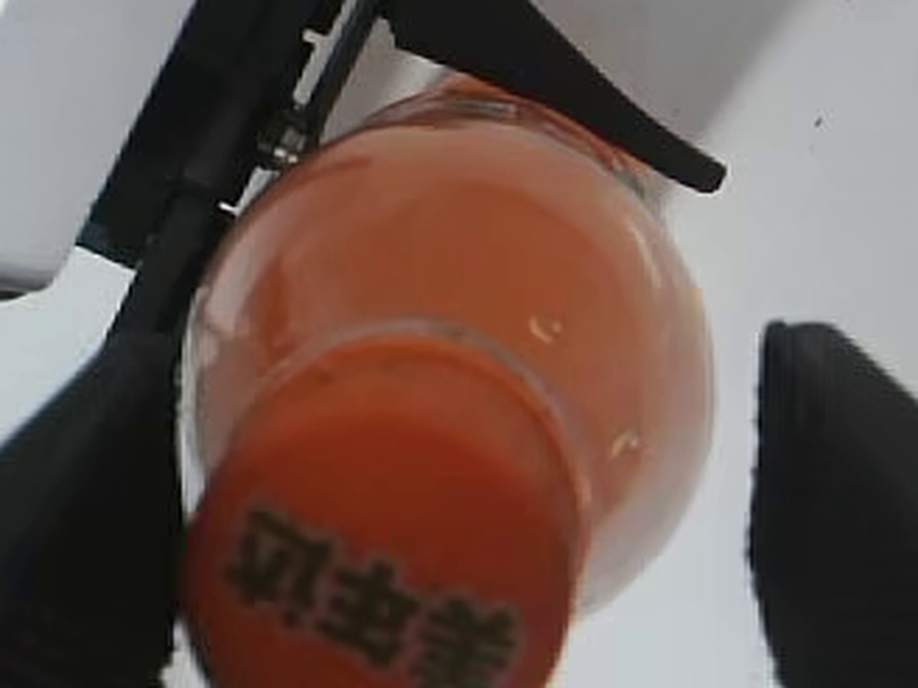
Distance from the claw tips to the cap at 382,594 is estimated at twenty-two millimetres.
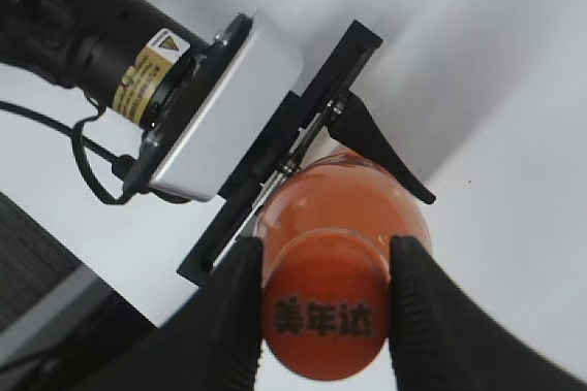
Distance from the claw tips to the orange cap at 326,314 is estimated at twelve millimetres.
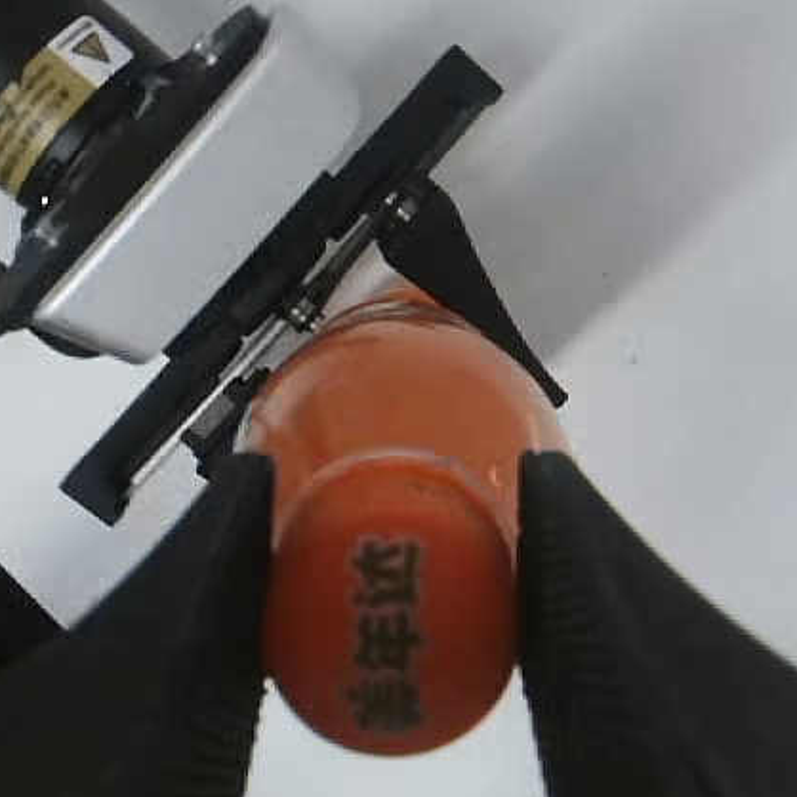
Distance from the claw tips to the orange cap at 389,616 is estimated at eighteen millimetres.
